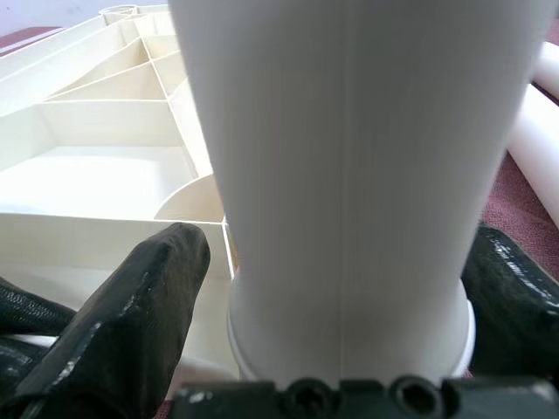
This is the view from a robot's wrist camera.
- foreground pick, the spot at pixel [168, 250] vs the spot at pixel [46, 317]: spot at pixel [168, 250]
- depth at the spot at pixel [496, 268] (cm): 6.6
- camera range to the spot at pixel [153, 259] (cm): 7.1
